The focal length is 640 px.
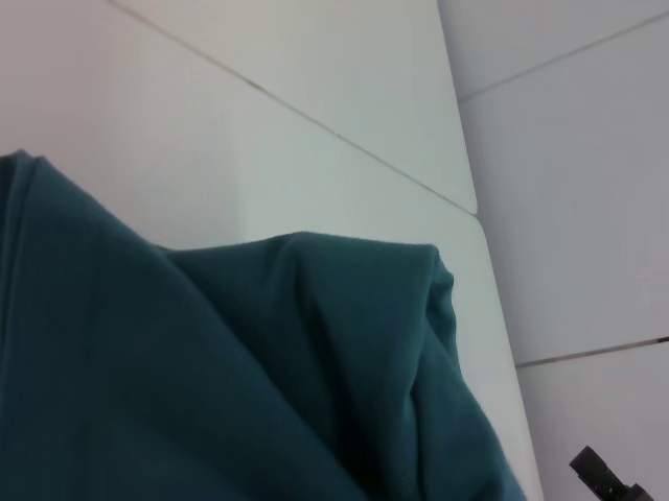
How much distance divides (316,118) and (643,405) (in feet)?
1.69

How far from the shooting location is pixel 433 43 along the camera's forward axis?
2.880ft

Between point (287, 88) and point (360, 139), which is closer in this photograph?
point (287, 88)

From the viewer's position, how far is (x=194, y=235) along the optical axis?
0.36 metres

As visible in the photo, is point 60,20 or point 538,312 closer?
point 60,20

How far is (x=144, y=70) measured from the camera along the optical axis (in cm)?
36.8

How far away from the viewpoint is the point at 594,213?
79.3 centimetres

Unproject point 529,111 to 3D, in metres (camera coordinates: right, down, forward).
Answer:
(0.268, -0.192, 0.852)

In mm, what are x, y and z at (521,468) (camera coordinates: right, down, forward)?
(215, 238, 715)

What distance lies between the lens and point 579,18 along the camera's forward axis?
0.83m

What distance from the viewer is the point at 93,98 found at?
329mm

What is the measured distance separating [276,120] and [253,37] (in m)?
0.07

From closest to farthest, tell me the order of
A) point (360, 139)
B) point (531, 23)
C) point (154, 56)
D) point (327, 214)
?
point (154, 56)
point (327, 214)
point (360, 139)
point (531, 23)

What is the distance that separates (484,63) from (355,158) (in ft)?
1.36

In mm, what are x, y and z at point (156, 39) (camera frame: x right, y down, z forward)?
(-103, -129, 384)

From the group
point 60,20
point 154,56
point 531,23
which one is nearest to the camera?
point 60,20

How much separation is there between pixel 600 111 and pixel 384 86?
0.31 m

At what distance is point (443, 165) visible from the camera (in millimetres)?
783

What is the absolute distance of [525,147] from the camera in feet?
2.79

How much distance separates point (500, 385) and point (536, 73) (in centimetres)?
41.7

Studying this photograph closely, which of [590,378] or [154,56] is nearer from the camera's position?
[154,56]

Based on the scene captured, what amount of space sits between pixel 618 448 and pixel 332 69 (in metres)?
0.54

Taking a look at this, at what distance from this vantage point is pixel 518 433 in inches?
29.25
